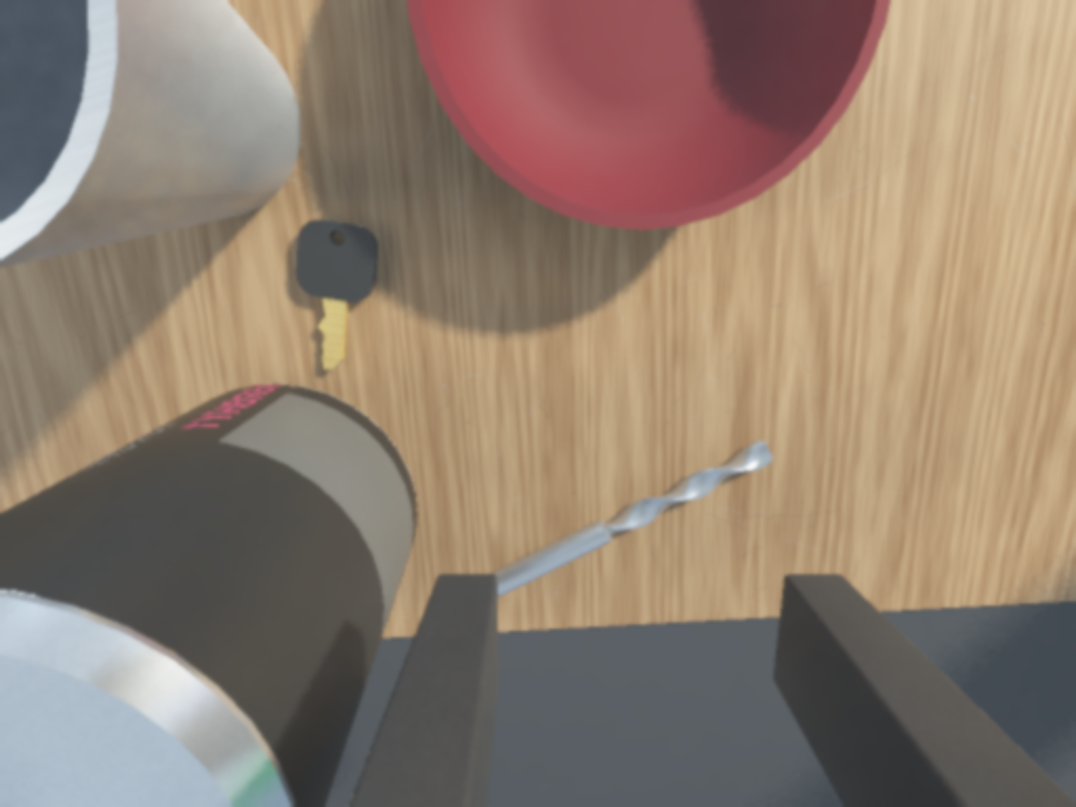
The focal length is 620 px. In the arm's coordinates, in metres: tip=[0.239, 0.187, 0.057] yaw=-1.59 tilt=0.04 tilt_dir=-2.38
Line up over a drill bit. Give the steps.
Drill bit: pixel (625, 520)
Spot straight below the gripper: (580, 439)
Gap right in the picture ≈ 0.013 m
Gap up in the picture ≈ -0.023 m
Picture right, in the arm's axes = (cos(yaw), sin(yaw)) = (cos(-1.59), sin(-1.59)) = (-0.019, -1.000)
Picture up, in the arm's axes = (-sin(yaw), cos(yaw)) = (1.000, -0.019)
Move = gap right × picture right + gap up × picture up = 0.013 × (-0.019, -1.000) + (-0.023) × (1.000, -0.019) = (-0.023, -0.013) m
New position = tip + move = (0.239, 0.187) + (-0.023, -0.013) = (0.216, 0.174) m
Distance to move = √((-0.023)² + (-0.013)²) = 0.026 m
Lined up before the move (within 0.02 m)? 0.026 ≥ 0.02, so no
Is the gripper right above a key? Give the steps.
Key: pixel (335, 276)
Spot straight below the gripper: (580, 439)
Gap right in the picture ≈ -0.065 m
Gap up in the picture ≈ 0.047 m
Picture right, in the arm's axes = (cos(yaw), sin(yaw)) = (cos(-1.59), sin(-1.59)) = (-0.019, -1.000)
Picture up, in the arm's axes = (-sin(yaw), cos(yaw)) = (1.000, -0.019)
Move = gap right × picture right + gap up × picture up = -0.065 × (-0.019, -1.000) + 0.047 × (1.000, -0.019) = (0.048, 0.064) m
New position = tip + move = (0.239, 0.187) + (0.048, 0.064) = (0.287, 0.251) m
Distance to move = √(0.048² + 0.064²) = 0.080 m
Lined up (within 0.02 m)? 0.080 ≥ 0.02, so no
